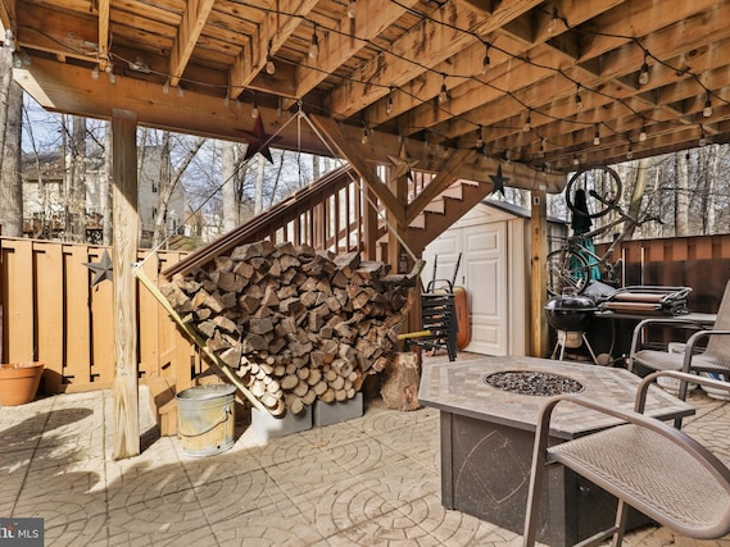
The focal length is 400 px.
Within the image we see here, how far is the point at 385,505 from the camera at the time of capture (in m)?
1.95

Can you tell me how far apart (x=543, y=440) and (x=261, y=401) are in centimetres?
211

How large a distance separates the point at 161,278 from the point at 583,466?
111 inches

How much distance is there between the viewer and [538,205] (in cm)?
497

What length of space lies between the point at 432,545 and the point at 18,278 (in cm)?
421

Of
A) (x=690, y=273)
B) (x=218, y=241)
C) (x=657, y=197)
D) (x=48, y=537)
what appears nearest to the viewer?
(x=48, y=537)

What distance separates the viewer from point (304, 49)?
2.57 meters

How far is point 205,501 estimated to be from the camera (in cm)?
202

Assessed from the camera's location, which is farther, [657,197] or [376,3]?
[657,197]

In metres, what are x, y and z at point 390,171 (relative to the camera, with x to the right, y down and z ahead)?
(0.24, -0.98, 3.77)

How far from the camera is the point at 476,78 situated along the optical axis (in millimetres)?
2688

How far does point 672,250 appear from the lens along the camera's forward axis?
459 cm

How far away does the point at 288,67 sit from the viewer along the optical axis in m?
2.79

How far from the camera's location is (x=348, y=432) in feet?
9.61

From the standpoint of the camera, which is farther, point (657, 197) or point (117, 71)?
point (657, 197)

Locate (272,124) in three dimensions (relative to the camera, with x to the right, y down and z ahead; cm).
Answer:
(-72, -116, 309)

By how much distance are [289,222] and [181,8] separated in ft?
6.00

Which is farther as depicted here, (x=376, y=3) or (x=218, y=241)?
(x=218, y=241)

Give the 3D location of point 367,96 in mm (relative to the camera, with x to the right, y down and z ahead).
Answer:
(18, -1258, 2814)

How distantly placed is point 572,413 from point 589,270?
414cm

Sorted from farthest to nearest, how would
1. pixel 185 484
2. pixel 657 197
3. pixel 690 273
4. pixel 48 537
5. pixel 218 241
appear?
pixel 657 197, pixel 690 273, pixel 218 241, pixel 185 484, pixel 48 537

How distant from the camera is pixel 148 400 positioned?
374 cm

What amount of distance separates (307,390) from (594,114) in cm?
335
